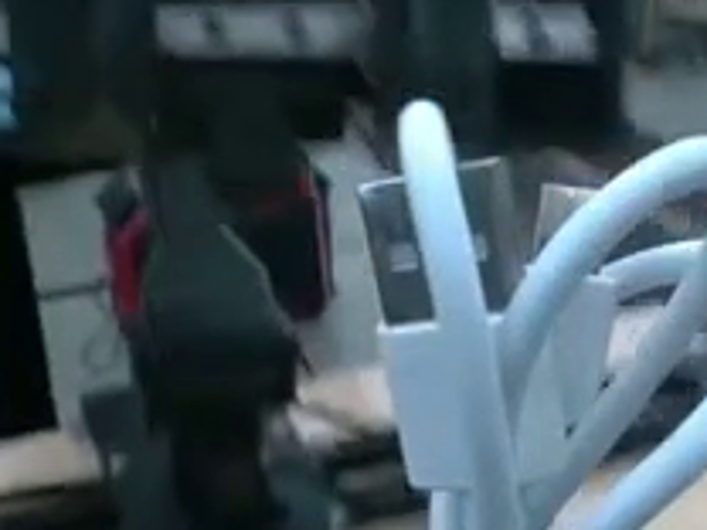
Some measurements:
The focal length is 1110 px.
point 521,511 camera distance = 0.09 m
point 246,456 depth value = 0.61 m
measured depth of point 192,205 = 0.60 m
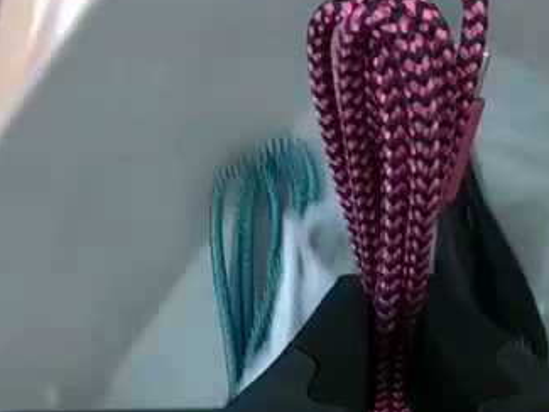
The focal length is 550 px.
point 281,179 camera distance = 0.17 m
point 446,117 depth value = 0.07 m
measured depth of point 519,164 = 0.14 m
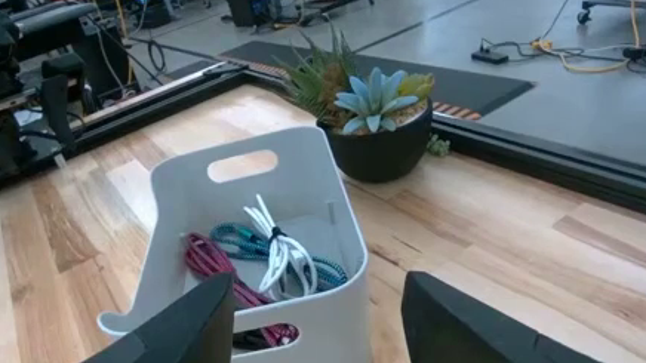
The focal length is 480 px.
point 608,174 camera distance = 0.37 m
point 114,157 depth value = 0.63 m
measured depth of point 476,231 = 0.37 m
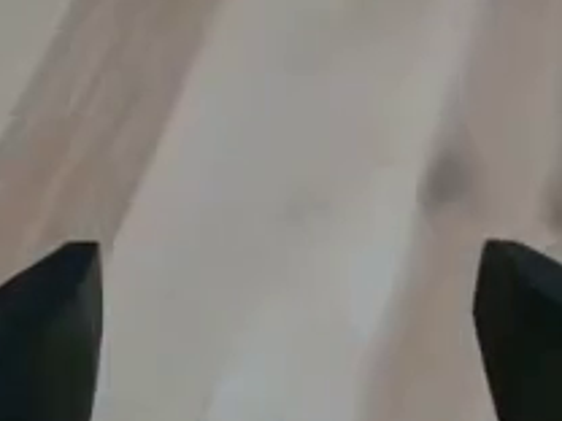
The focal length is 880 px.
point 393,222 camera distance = 0.31 m
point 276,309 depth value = 0.28 m
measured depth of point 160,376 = 0.27 m
